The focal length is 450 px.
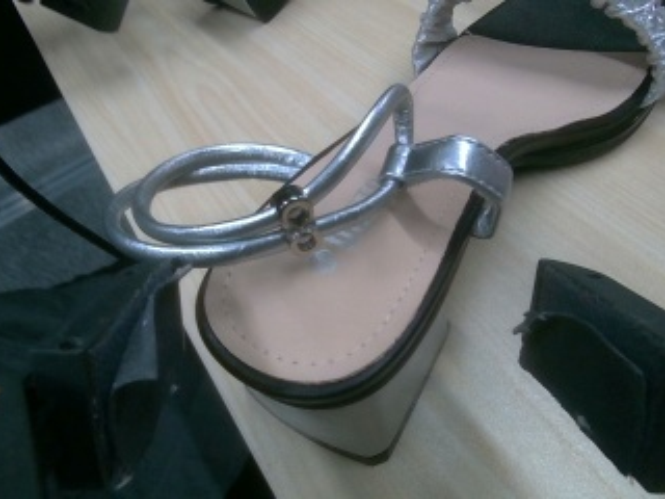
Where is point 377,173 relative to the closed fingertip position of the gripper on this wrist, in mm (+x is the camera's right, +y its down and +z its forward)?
(9, -28, 19)

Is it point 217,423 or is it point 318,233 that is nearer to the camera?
point 318,233

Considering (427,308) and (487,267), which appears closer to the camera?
(427,308)

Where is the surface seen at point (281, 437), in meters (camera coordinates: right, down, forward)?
(-0.015, 0.056, 0.134)

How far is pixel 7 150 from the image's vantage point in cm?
125.3

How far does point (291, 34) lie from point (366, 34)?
4.4 cm

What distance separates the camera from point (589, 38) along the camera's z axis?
19.3 centimetres

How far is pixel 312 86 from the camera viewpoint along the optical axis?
22.8 cm

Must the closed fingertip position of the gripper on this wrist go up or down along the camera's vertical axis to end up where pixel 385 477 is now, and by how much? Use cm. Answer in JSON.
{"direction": "down", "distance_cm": 5.6}

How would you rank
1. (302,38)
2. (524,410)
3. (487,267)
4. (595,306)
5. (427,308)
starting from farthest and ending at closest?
(302,38) → (487,267) → (524,410) → (427,308) → (595,306)

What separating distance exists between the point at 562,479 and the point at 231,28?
0.277m

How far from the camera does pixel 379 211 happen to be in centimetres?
11.6

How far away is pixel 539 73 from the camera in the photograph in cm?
18.8

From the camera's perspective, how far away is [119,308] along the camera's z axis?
0.233ft

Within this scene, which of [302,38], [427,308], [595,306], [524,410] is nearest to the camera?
[595,306]

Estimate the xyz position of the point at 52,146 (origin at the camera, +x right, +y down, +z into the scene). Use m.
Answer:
(-0.790, -0.291, 1.232)

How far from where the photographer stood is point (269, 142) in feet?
0.685

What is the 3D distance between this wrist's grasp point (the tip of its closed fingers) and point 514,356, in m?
0.063

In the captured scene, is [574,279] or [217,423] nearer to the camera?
[574,279]

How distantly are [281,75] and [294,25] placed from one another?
0.155 ft

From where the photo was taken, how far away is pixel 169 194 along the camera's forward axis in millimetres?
197

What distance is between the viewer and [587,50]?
0.627 ft

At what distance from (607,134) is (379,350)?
0.136m

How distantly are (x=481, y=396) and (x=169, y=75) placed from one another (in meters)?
0.230

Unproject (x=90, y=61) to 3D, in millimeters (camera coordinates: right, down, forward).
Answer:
(-153, -119, 276)

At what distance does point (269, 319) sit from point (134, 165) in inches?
5.81

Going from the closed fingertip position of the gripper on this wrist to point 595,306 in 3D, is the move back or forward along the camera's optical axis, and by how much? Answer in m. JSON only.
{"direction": "back", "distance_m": 0.036}
